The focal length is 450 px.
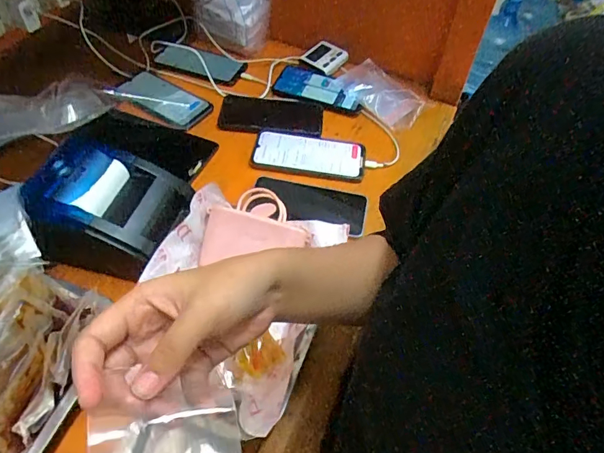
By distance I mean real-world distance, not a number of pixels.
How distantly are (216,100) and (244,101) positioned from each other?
0.049 m

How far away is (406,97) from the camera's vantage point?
805mm

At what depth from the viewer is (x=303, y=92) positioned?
808 millimetres

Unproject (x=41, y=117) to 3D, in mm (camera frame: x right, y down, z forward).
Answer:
(-396, -166, 686)

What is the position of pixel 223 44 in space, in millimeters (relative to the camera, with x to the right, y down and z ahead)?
(-150, -349, 866)

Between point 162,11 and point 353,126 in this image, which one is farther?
point 162,11

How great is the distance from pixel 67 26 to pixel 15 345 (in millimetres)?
611

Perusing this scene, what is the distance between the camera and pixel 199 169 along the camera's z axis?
680mm

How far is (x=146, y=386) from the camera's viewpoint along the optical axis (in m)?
0.238

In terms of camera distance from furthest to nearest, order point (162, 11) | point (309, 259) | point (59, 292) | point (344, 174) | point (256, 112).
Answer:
1. point (162, 11)
2. point (256, 112)
3. point (344, 174)
4. point (59, 292)
5. point (309, 259)

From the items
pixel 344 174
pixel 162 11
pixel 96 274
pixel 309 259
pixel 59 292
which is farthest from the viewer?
pixel 162 11

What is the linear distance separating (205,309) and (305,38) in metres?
0.784

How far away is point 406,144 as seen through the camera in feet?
2.416

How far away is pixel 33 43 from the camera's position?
810 mm

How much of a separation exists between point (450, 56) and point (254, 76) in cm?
35.3

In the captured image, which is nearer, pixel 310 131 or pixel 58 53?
pixel 310 131

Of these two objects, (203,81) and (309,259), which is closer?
(309,259)

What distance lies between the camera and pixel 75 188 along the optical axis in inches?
20.25

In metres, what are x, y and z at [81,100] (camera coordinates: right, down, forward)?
(-0.346, -0.197, 0.706)

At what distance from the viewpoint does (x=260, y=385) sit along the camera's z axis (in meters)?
0.480

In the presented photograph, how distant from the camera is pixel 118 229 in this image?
1.630 ft

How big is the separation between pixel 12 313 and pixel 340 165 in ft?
1.524

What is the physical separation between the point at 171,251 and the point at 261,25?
539mm
